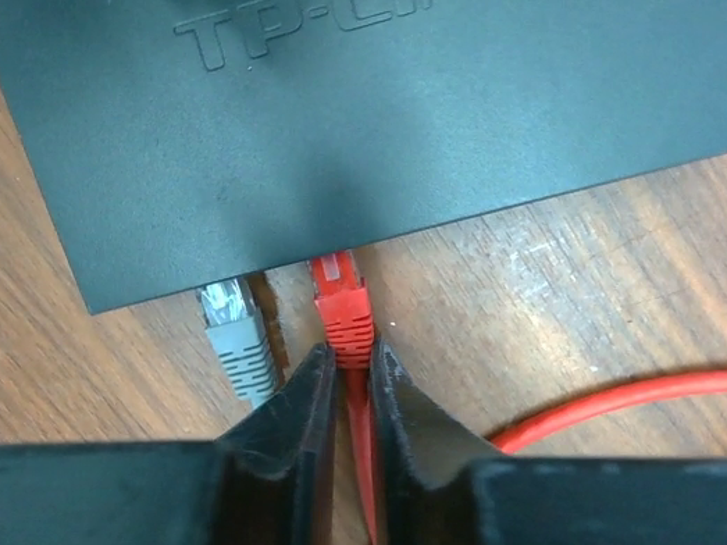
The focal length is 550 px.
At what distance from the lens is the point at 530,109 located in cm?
11.5

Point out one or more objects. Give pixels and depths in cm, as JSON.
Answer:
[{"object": "red plug", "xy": [344, 306], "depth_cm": 13.5}, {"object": "grey plug", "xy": [232, 327], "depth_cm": 13.7}, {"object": "switch", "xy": [360, 111], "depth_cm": 11.7}]

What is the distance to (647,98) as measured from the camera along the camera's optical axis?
0.11m

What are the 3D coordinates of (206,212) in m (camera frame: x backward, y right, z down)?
(-0.119, -0.034, -0.013)

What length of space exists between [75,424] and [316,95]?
0.12m

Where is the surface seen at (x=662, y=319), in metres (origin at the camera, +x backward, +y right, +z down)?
(-0.149, 0.082, 0.013)

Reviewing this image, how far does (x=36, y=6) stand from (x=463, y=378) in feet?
0.44

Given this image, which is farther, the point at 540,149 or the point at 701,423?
the point at 701,423

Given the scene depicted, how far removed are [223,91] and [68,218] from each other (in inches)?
1.73

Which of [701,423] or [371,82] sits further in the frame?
[701,423]

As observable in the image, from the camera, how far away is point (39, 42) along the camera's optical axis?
11.2 centimetres

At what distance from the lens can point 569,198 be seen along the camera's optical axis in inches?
5.70

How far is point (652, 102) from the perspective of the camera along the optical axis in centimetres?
11.4

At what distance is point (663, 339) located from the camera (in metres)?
0.15

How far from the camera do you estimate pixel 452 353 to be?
0.15m

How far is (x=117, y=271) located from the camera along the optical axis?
0.399 feet

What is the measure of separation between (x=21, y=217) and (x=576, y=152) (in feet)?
0.47

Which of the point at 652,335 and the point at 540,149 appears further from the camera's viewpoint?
the point at 652,335
